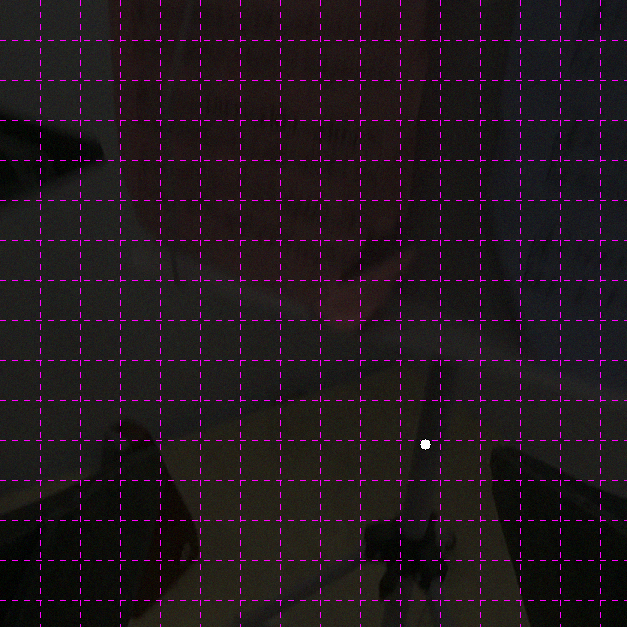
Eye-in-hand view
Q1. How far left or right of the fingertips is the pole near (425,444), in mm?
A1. right: 61

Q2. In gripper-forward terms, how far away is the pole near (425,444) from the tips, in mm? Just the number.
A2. 129

